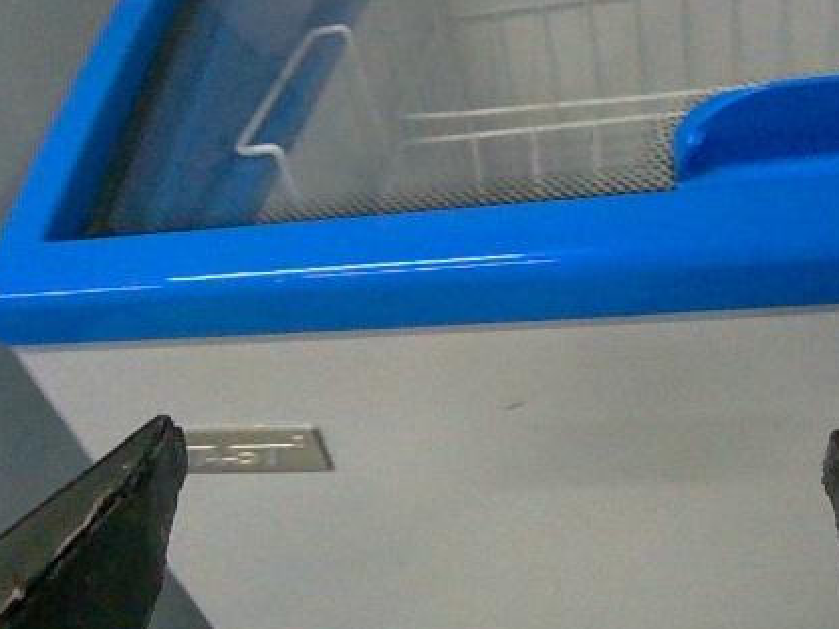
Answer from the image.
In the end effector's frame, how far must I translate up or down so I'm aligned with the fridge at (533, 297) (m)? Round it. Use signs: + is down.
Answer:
0.04
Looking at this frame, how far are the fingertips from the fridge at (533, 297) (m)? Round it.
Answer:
0.12
